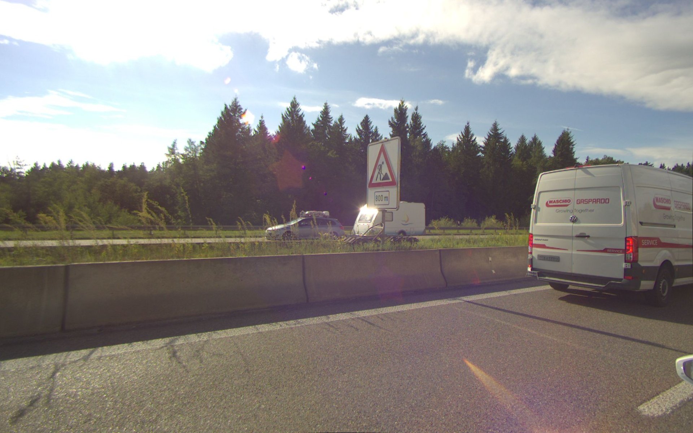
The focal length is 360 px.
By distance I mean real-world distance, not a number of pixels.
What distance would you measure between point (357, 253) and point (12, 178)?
250ft

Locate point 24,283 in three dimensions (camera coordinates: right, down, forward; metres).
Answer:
(-4.24, 0.81, 4.65)

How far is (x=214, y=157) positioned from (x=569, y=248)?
5830 cm

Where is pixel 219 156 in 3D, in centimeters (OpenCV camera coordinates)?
(-2146, -997, 5883)

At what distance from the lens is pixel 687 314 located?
583 cm

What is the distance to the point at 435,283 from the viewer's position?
808 cm

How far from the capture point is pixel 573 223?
6.37 m

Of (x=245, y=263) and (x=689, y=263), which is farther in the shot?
(x=689, y=263)

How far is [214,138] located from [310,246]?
5577 cm

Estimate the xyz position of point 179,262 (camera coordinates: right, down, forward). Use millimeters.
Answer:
(-2673, 656, 5611)

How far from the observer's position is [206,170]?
2474 inches

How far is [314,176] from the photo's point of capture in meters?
72.5

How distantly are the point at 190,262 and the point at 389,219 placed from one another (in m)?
17.7

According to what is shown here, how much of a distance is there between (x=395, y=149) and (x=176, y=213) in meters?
62.1

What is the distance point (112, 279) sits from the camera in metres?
5.06

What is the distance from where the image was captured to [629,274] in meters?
5.85

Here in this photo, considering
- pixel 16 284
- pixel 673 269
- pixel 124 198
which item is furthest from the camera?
pixel 124 198

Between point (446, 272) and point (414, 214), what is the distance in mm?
15288

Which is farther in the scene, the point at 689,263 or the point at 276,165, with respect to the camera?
the point at 276,165

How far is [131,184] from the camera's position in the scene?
2210 inches

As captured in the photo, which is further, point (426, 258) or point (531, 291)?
point (426, 258)

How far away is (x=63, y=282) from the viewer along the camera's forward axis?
15.9 ft

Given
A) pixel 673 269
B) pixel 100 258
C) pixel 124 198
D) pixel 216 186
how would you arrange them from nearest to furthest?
pixel 100 258 < pixel 673 269 < pixel 124 198 < pixel 216 186
